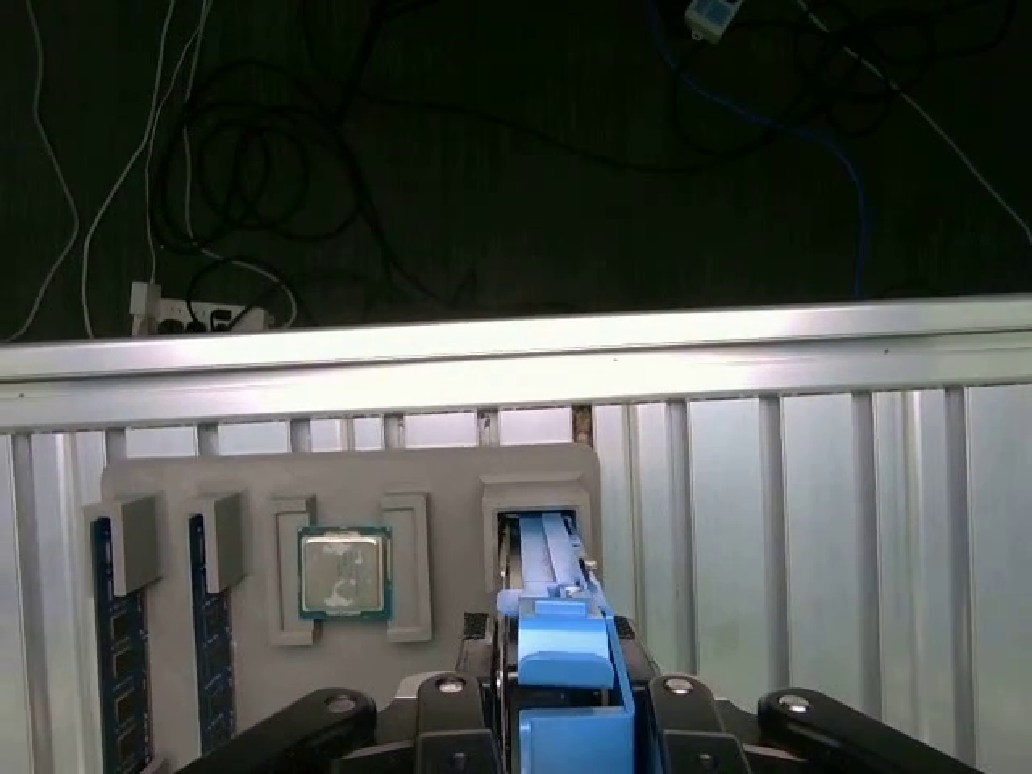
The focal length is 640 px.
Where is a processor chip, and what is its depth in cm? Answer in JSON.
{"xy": [342, 574], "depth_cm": 25.1}
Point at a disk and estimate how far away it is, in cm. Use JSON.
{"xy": [557, 605], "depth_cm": 14.0}
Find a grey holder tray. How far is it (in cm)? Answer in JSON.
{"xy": [437, 486], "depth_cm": 26.3}
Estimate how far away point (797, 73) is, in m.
1.095
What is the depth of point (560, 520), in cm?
22.4
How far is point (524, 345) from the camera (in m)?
0.270
